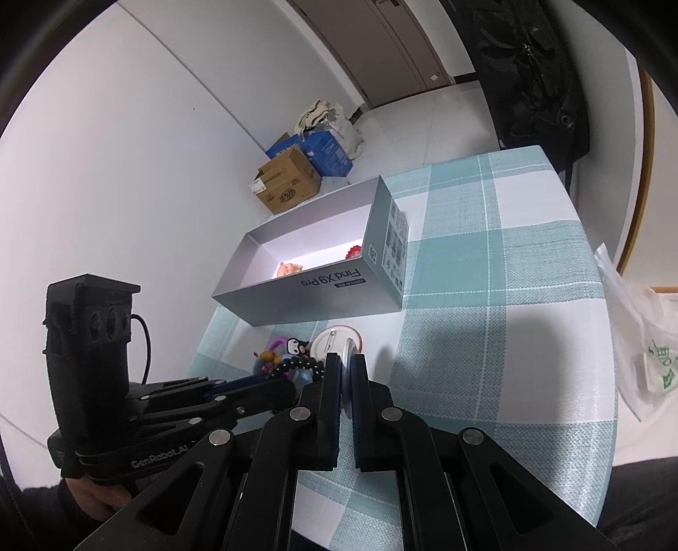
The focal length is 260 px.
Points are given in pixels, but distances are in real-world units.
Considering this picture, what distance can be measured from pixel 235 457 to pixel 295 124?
1.642 metres

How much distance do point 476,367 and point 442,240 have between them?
0.115m

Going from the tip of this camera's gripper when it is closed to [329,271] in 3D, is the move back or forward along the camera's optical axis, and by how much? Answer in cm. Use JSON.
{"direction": "forward", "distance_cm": 4.1}

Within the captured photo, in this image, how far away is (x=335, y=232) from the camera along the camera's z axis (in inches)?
10.73

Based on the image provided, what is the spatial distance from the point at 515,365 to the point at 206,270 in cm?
114.4

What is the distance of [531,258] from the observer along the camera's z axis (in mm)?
152

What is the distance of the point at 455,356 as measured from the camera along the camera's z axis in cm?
15.1

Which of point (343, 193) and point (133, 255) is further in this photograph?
point (133, 255)

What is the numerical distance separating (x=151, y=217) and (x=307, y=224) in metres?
0.925

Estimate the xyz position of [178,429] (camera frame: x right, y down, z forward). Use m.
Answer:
(-0.079, 0.064, 0.092)

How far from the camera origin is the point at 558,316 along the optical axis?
121mm

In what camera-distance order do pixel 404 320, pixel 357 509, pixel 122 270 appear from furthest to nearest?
pixel 122 270 → pixel 404 320 → pixel 357 509

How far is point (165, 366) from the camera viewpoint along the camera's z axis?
834 millimetres

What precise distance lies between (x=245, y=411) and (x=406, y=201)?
0.251m

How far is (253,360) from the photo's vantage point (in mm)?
256

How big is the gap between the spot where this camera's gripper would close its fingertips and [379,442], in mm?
60

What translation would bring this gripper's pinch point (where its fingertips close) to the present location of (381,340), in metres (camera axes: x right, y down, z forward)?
(0.025, -0.002, 0.060)

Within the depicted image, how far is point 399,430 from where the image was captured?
0.070 m

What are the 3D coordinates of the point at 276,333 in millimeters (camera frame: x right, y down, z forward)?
(-72, 40, 260)

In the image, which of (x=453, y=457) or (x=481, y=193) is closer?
(x=453, y=457)

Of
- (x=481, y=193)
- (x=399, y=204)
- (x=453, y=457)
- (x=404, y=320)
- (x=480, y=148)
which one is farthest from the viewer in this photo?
(x=480, y=148)

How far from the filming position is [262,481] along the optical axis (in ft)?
0.162

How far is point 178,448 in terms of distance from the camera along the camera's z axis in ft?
0.278

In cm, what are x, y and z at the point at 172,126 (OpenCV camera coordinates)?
(-77.5, -75.1, 79.3)

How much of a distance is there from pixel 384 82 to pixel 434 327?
2.536m

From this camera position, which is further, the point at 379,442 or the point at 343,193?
the point at 343,193

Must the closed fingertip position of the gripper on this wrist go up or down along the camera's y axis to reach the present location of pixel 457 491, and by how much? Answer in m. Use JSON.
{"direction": "down", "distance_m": 0.022}
